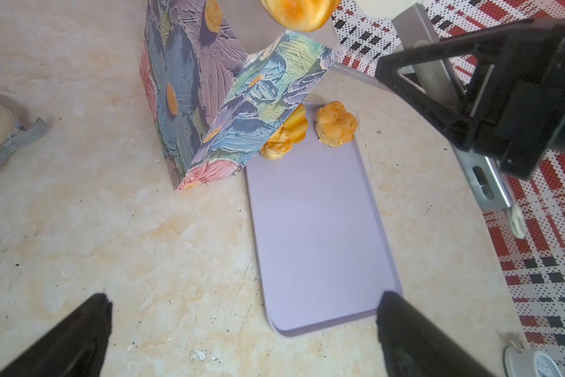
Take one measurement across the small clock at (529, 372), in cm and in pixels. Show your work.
Actual span ≈ 9.4 cm
Edge pixels: (506, 372), (561, 372)
Span in pixels = 561 - 506 = 55 px
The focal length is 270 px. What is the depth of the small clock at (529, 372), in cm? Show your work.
Distance = focal length * actual span / span in pixels = 270 * 9.4 / 55 = 46.1 cm
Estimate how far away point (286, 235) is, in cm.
44.6
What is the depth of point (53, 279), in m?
0.314
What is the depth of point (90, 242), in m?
0.342
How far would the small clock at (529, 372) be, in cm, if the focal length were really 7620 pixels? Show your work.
Distance = focal length * actual span / span in pixels = 7620 * 9.4 / 55 = 1302.3 cm
